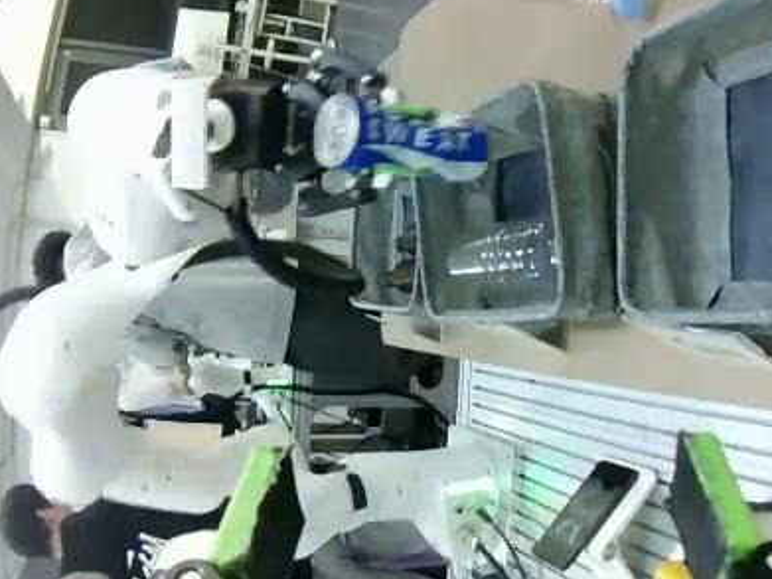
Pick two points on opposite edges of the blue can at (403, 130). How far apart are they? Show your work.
True size ≈ 4.8 cm
Edge pixels: (397, 172), (407, 107)
Size in pixels = sqrt((407 - 397)^2 + (172 - 107)^2) = 66 px
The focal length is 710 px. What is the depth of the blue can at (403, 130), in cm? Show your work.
Depth = focal length * true size / size in pixels = 710 * 4.8 / 66 = 51.6 cm
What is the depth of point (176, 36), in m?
5.039
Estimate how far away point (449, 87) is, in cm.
109.3
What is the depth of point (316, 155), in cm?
54.2
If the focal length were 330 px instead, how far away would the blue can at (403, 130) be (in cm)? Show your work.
Depth = focal length * true size / size in pixels = 330 * 4.8 / 66 = 24.0 cm
